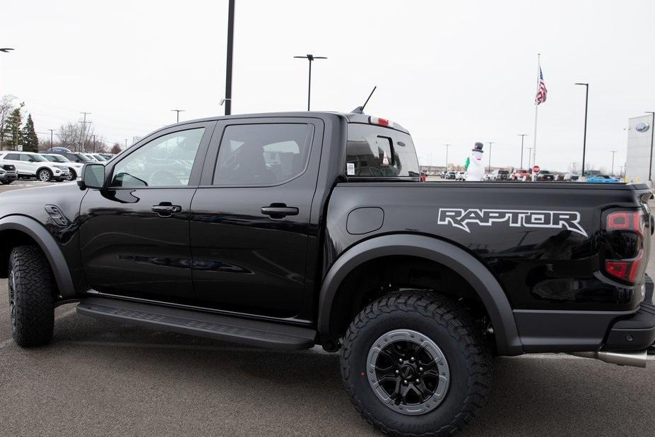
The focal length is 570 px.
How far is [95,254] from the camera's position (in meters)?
4.26

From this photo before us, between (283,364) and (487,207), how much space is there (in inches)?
84.9

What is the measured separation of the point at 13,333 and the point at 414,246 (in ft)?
11.1

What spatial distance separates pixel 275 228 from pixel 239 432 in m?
1.19

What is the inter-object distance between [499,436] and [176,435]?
1777 mm

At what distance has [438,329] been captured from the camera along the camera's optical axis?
3.01m

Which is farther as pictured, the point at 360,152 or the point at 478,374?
the point at 360,152

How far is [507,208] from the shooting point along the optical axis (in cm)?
293

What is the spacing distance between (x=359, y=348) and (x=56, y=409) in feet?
6.09

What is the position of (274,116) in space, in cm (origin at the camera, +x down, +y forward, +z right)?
(-69, 388, -36)

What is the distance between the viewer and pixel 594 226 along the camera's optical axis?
2.79 meters

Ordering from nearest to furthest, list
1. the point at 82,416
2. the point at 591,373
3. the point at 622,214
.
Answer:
the point at 622,214
the point at 82,416
the point at 591,373

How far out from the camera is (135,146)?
428 cm

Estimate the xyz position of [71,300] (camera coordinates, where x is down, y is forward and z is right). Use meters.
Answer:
(0.65, 4.51, -2.02)

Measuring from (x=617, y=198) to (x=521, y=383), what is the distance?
1.78 m

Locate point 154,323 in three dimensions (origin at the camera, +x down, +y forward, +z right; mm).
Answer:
(705, 3843, -1160)

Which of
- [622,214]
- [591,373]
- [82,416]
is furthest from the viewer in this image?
[591,373]

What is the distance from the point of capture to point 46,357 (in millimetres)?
4319

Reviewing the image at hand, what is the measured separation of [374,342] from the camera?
10.3ft

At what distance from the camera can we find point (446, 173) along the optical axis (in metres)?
75.6

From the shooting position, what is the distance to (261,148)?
3863 millimetres

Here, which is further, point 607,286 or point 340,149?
point 340,149

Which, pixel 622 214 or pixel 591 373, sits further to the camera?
pixel 591 373
